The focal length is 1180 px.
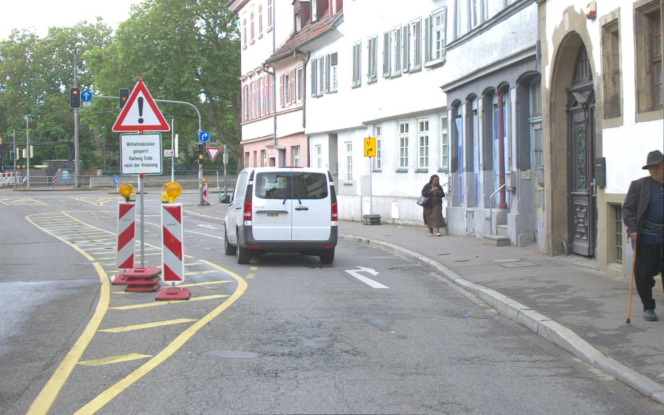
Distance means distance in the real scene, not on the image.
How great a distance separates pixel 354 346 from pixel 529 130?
13208mm

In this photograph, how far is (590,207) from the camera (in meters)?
19.9

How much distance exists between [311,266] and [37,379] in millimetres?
13435

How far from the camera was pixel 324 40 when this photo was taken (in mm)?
47603

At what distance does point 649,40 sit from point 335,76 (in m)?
32.6

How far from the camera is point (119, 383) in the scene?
922 cm

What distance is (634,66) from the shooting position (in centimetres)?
1603

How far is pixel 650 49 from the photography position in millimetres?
15435

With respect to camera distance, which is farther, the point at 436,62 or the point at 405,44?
the point at 405,44

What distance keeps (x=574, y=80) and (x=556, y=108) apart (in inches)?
31.4

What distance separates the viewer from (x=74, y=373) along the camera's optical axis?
969cm

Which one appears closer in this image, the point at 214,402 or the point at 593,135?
the point at 214,402

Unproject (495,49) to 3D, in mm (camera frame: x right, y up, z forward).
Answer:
(3775, 3469, 26986)

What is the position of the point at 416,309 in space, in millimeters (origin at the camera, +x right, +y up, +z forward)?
(1109, -1344, 15197)

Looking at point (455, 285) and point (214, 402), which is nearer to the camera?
point (214, 402)

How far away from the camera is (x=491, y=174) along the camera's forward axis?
27170 millimetres

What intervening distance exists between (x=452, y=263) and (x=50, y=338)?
1131cm

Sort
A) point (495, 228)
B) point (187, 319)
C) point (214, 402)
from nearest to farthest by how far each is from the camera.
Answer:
point (214, 402), point (187, 319), point (495, 228)

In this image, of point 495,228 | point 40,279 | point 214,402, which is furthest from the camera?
point 495,228

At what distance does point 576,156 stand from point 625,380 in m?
11.5

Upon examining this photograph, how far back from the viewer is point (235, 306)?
15132mm

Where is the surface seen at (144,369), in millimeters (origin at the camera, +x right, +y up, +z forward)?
(-1562, -1391, 9953)

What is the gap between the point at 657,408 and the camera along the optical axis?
28.0 ft
